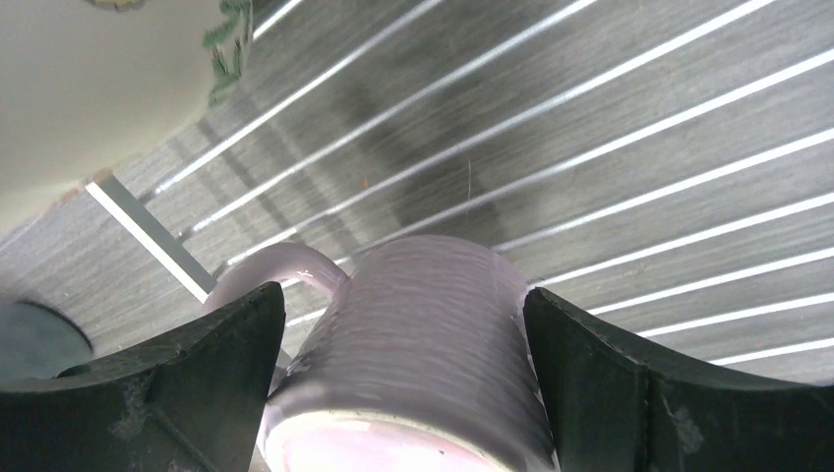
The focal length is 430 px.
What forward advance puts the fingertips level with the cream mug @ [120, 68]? approx. 0.8 cm
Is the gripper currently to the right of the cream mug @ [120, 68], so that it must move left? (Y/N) Y
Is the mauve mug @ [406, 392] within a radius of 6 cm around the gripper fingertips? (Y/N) Y
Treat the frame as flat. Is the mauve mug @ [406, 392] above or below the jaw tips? below
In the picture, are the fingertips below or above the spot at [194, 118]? below
